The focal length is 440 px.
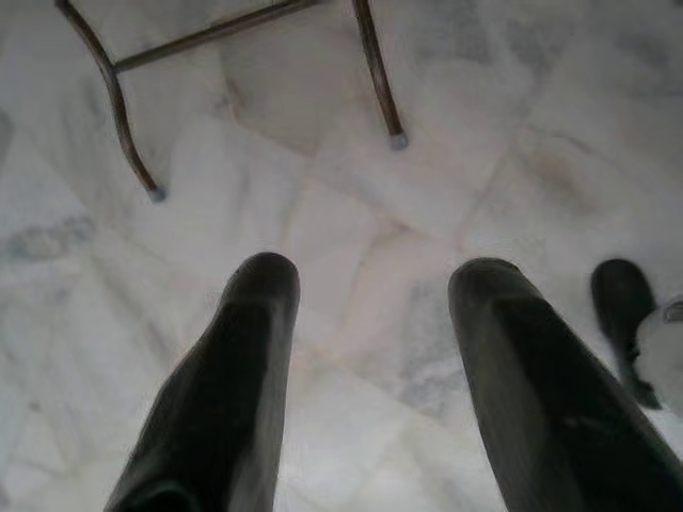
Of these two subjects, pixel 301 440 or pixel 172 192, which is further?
pixel 172 192

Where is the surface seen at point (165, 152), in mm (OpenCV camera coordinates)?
(-323, -194, 796)

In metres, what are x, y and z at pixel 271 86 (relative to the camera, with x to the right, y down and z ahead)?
(-0.121, -0.290, 0.737)

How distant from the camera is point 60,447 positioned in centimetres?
86.3

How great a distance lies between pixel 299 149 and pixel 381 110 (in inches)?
5.71

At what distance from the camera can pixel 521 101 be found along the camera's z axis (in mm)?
608

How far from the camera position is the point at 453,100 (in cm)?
63.7

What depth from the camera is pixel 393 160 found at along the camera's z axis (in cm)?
65.9

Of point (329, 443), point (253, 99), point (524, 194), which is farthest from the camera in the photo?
point (253, 99)

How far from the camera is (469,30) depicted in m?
0.634

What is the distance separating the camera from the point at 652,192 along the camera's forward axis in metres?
0.547

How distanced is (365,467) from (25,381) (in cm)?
73.3

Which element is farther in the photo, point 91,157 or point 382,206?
point 91,157

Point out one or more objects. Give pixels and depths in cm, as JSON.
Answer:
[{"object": "tiled floor", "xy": [480, 128], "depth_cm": 62.3}]

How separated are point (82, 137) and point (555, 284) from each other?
0.891 meters

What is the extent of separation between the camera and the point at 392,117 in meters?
0.603

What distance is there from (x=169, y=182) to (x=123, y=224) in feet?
0.417

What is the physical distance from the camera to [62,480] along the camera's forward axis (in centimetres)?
85.8
